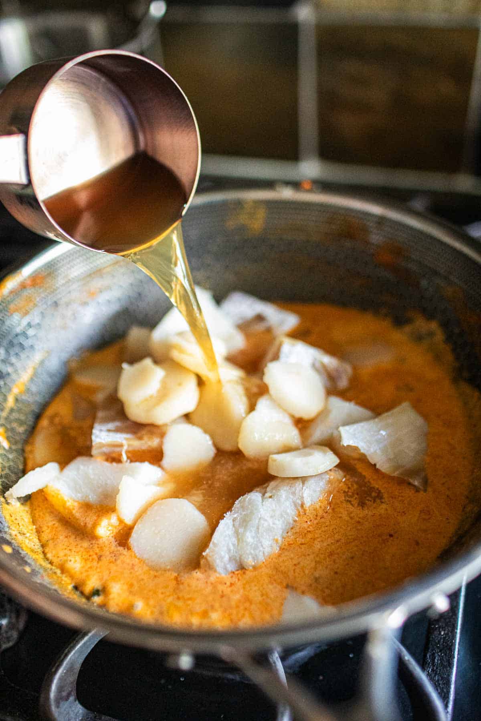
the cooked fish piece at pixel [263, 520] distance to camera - 13.6 inches
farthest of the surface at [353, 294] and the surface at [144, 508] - the surface at [353, 294]
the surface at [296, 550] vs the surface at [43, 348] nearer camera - the surface at [296, 550]
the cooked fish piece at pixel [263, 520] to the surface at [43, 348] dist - 6.2 inches
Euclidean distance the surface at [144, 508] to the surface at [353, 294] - 7.2 inches
